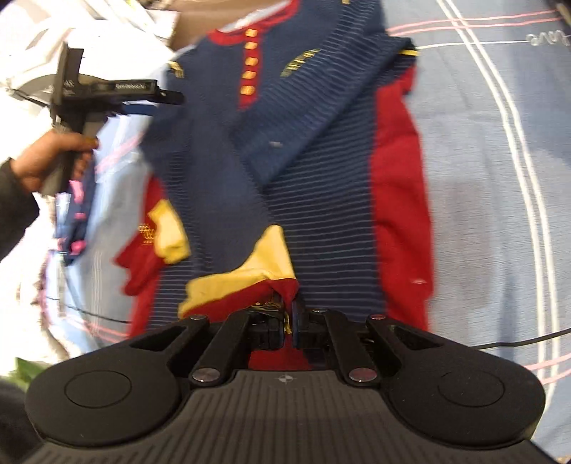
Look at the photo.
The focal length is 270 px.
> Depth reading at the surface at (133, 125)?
about 17.9 in
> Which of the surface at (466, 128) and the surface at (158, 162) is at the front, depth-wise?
the surface at (466, 128)
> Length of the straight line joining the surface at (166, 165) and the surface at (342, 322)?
about 12.7 in
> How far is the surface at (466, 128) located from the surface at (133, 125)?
about 22.4 in
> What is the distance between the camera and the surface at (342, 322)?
about 3.4 in
